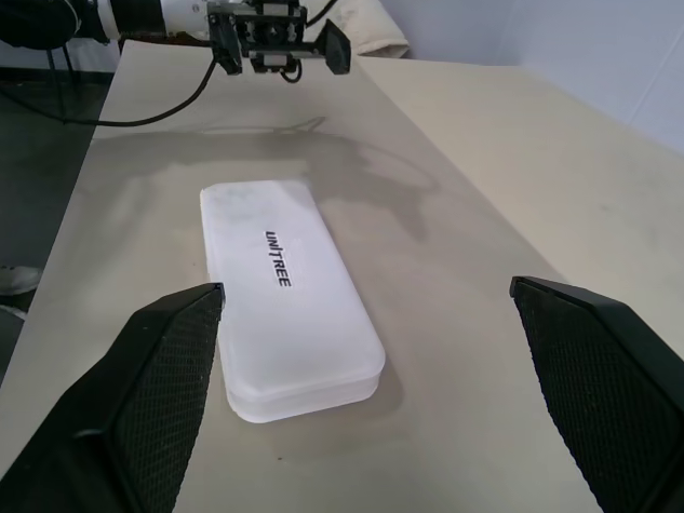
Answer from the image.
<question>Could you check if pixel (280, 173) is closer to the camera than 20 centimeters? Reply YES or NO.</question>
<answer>NO</answer>
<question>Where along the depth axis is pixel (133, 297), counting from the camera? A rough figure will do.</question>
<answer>approximately 27 centimeters</answer>
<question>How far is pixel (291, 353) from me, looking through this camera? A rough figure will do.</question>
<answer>approximately 22 centimeters</answer>
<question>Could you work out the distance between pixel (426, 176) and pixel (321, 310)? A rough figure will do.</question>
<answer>approximately 26 centimeters</answer>
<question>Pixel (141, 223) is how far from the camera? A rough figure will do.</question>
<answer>approximately 32 centimeters</answer>
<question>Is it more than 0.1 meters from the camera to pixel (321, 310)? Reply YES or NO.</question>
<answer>YES</answer>
